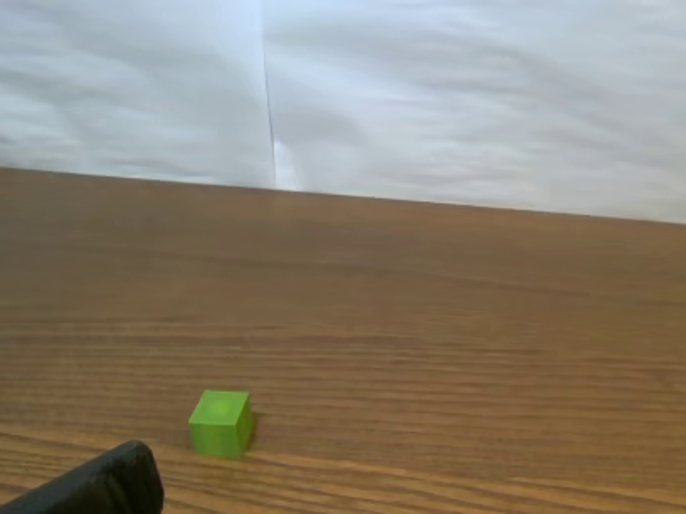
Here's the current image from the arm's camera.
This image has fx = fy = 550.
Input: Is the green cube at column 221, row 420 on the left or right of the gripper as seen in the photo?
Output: left
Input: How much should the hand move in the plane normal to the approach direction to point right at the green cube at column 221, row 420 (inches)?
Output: 4.6 inches to the left and 5.0 inches down
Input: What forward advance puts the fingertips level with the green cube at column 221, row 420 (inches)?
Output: 6.5 inches
